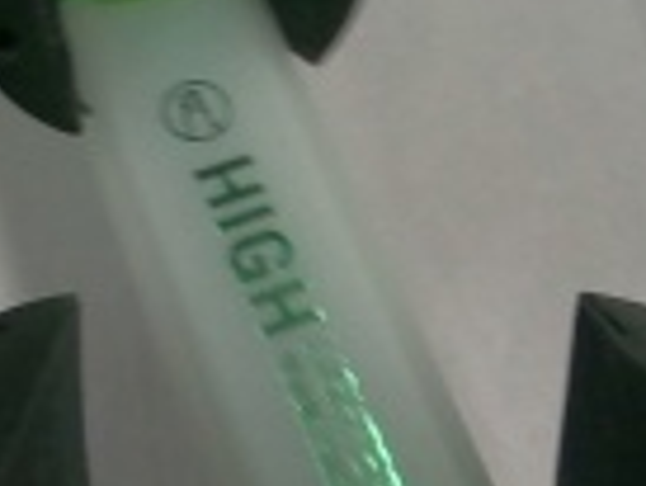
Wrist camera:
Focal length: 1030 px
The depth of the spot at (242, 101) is 11 cm.
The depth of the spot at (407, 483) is 9 cm.
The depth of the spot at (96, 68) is 11 cm.
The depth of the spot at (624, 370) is 9 cm.
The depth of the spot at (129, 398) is 13 cm.
